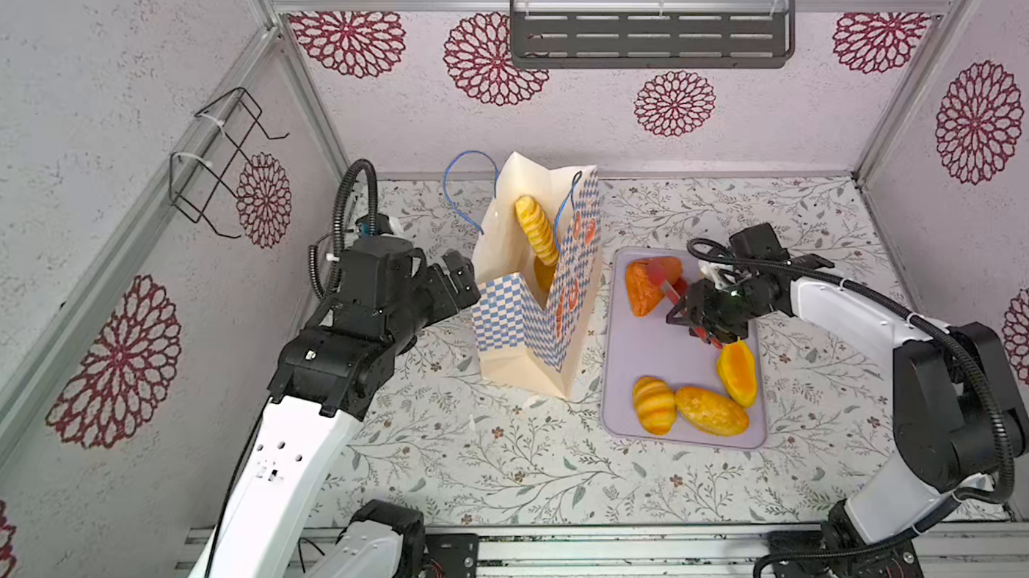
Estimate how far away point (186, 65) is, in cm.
77.7
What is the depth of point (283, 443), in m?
0.435
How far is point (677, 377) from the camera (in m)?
0.916
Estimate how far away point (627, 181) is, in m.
1.241
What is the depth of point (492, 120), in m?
1.165
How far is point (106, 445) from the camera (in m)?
0.647
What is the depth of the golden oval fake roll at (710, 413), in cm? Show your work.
Endpoints: (674, 397), (746, 429)
True span ≈ 11.7 cm
Span in pixels = √((746 − 674)² + (429 − 397)²) = 79 px
Focal length ≈ 550 px
Distance = focal length × true span ÷ span in pixels = 550 × 11.7 ÷ 79 = 81.5 cm
